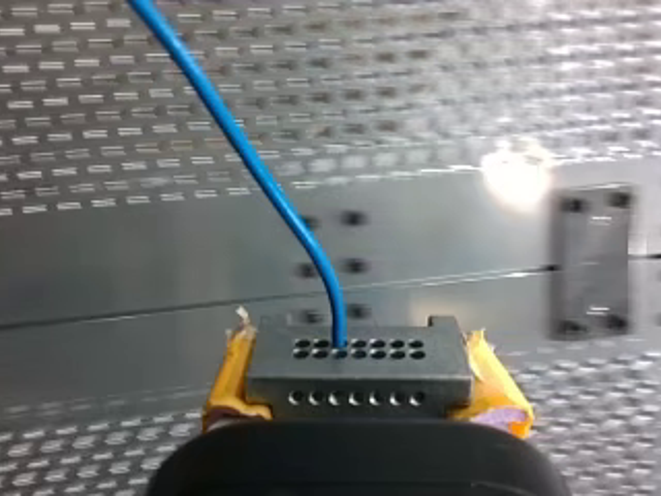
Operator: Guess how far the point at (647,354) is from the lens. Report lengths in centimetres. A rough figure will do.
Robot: 41
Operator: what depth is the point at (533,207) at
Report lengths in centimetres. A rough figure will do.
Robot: 39
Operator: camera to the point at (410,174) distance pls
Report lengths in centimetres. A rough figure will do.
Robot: 38
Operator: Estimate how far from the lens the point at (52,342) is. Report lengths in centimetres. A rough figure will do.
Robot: 39
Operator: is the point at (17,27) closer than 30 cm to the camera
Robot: No
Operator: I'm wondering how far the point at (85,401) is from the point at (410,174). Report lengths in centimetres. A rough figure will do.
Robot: 25
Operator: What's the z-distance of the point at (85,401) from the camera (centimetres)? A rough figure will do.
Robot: 39
